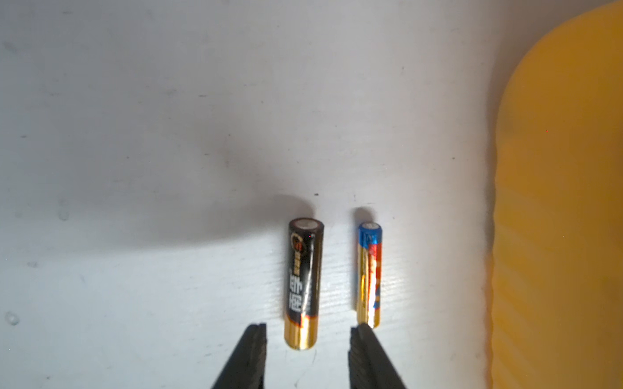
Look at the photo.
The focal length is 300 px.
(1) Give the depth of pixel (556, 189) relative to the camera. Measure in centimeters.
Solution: 9.4 cm.
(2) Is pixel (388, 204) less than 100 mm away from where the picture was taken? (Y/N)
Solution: N.
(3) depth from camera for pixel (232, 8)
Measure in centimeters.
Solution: 9.9 cm.
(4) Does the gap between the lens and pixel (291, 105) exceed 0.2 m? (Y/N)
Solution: N.
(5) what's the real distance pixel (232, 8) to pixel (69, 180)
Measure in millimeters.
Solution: 82 mm.
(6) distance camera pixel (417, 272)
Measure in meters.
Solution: 0.139 m.
